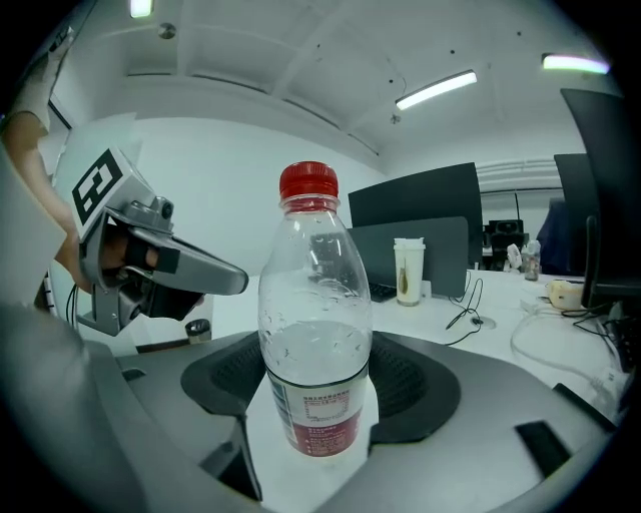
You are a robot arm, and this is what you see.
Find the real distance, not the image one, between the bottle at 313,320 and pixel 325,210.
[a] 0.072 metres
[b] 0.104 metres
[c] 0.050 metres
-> c
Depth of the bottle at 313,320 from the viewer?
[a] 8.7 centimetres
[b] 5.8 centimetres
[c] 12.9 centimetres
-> b
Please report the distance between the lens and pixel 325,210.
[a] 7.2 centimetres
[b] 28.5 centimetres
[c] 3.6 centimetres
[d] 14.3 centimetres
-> a
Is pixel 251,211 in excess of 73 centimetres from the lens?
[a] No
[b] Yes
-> b
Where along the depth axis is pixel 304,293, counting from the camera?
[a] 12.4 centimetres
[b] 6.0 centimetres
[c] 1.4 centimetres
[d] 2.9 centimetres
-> b
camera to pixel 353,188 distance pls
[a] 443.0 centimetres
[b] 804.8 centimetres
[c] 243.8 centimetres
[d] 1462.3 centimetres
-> c
